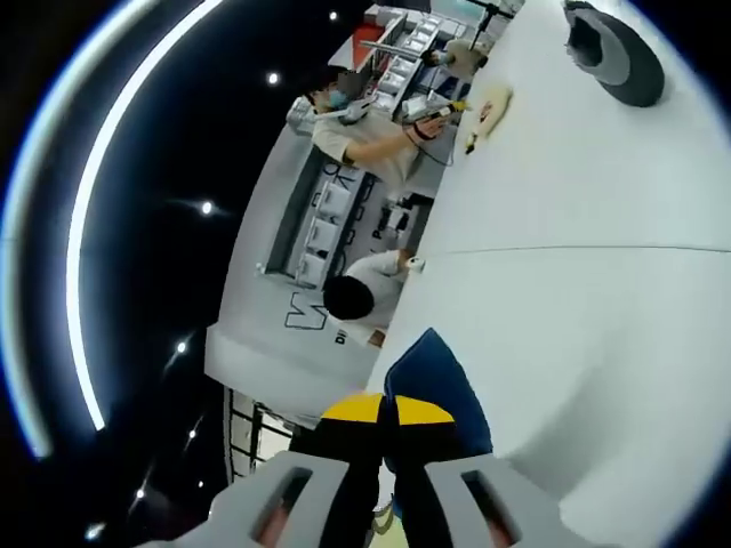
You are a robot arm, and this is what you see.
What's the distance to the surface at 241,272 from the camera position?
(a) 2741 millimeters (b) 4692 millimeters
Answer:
a
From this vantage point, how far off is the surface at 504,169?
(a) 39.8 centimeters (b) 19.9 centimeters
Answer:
a
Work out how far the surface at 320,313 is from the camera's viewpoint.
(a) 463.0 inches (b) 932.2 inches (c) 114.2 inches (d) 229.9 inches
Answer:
c
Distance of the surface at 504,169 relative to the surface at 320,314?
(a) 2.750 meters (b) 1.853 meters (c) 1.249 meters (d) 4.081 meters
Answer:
a
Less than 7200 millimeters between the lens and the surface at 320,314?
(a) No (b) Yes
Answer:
b
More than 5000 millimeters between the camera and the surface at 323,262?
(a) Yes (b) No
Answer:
b
